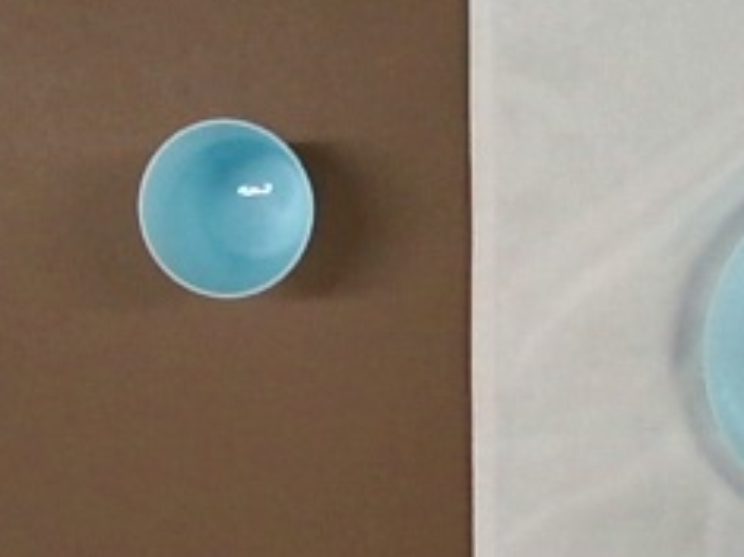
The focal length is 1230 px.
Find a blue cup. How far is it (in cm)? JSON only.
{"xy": [226, 210], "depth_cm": 60.9}
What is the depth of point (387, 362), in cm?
61.9
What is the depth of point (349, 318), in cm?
61.7
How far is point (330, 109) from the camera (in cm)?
59.9
